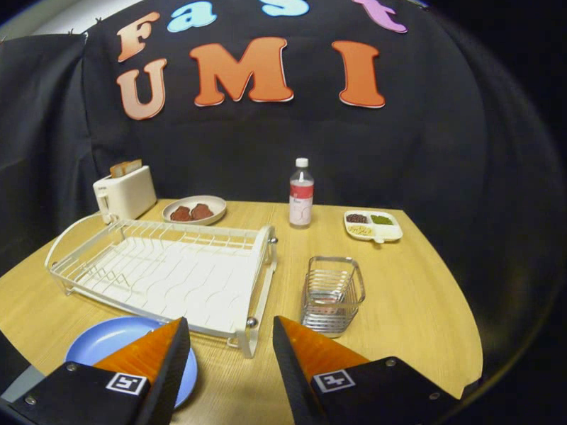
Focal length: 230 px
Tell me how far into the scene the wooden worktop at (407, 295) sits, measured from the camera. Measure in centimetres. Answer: 34.5 centimetres
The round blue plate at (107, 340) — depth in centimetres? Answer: 20.6 centimetres
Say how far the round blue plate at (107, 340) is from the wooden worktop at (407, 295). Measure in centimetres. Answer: 48.8 centimetres
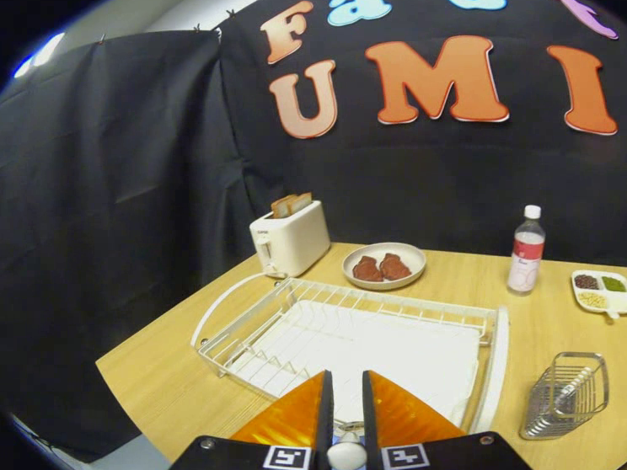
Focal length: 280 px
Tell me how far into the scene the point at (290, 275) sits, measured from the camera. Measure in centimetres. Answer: 63.5 centimetres
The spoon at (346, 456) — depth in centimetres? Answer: 6.2 centimetres
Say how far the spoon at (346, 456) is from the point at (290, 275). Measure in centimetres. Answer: 57.7 centimetres
